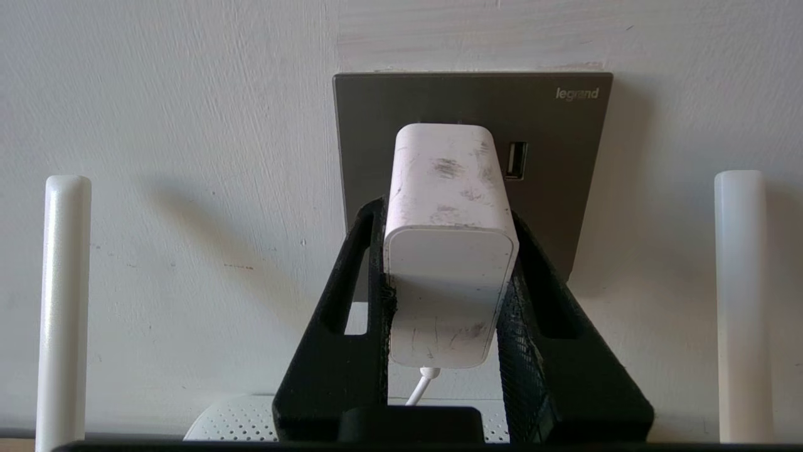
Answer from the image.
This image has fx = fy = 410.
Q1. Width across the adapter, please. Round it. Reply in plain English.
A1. 3 cm or so.

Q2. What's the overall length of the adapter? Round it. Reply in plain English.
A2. Looks like 7 cm.

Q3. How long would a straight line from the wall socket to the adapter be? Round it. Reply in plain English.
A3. About 6 cm.

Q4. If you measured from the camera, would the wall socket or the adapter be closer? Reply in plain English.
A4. The adapter is nearer the lens.

